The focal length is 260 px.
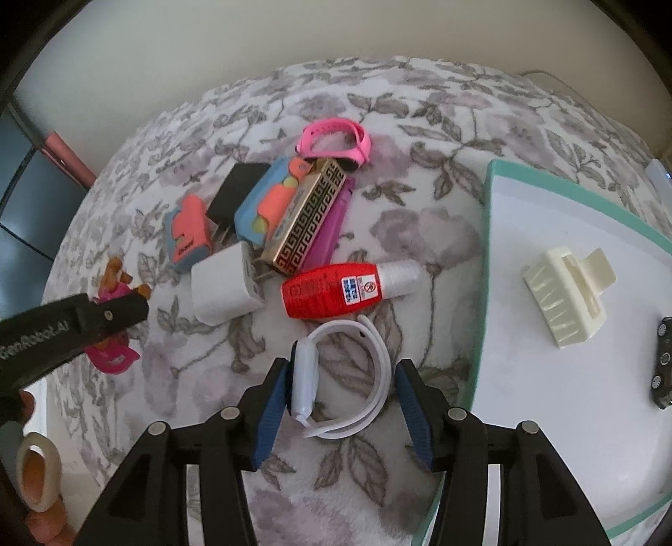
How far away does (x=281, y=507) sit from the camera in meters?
0.114

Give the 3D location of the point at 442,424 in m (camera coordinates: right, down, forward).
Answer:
(0.034, 0.042, 0.073)

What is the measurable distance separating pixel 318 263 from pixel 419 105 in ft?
0.656

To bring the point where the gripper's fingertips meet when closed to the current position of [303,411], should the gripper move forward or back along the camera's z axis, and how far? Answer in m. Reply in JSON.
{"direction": "back", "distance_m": 0.026}

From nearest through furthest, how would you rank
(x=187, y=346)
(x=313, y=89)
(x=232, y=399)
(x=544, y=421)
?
1. (x=544, y=421)
2. (x=232, y=399)
3. (x=187, y=346)
4. (x=313, y=89)

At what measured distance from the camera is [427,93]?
209 millimetres

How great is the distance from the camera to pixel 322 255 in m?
0.157

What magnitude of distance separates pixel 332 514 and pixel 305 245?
0.530ft

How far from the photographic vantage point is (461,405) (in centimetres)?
11.7

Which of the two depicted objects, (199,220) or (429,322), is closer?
(429,322)

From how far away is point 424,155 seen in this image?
0.552 ft

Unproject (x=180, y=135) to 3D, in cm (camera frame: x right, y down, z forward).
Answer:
(-27.2, -27.1, 31.3)

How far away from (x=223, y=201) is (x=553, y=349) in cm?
24.1

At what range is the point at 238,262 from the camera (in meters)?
0.145

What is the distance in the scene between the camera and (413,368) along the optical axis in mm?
107

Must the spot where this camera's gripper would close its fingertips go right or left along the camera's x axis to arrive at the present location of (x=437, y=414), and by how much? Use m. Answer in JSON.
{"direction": "right", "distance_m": 0.032}

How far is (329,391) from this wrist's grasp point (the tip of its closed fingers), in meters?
0.019

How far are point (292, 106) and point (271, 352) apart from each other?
27.3 centimetres

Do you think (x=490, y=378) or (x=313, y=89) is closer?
(x=490, y=378)

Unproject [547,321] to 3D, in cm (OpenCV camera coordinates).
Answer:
(11.9, 1.4, 11.3)

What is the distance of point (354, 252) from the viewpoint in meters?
0.161

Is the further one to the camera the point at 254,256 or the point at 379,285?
the point at 254,256

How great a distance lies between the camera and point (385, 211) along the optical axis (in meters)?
0.167

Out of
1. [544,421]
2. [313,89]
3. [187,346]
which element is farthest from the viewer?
[313,89]

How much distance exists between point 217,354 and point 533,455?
17.7cm

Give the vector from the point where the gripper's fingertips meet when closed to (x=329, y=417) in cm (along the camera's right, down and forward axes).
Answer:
(-0.7, 3.0, 0.1)

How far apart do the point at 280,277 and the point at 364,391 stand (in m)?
0.088
